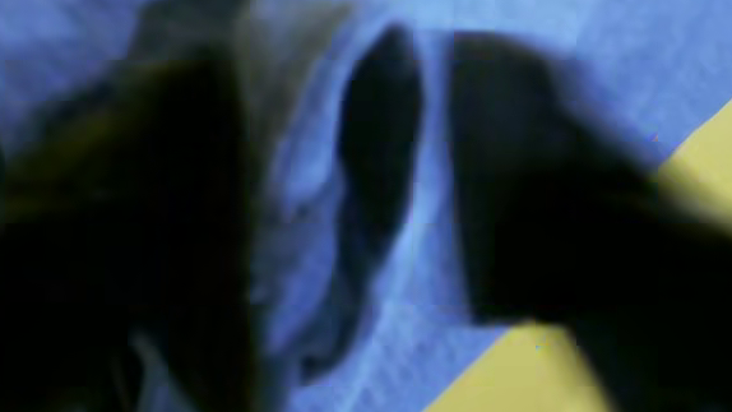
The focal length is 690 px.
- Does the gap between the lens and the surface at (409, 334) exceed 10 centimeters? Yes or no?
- yes
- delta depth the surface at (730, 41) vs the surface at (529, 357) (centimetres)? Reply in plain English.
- By about 9.9 centimeters.
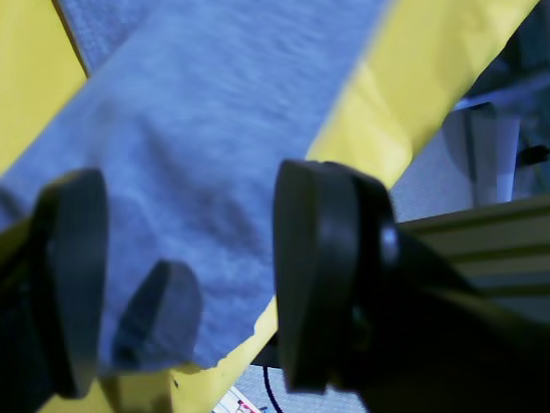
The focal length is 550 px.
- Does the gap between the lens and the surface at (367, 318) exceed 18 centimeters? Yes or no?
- no
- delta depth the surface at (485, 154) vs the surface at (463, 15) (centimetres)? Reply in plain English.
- By about 138.6 centimeters.
